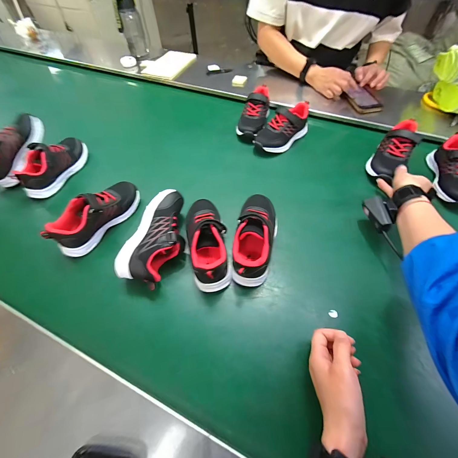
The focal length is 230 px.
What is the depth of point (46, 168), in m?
0.516
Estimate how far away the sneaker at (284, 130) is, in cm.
61.0
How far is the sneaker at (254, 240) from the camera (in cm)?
42.8
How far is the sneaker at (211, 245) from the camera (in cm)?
42.5
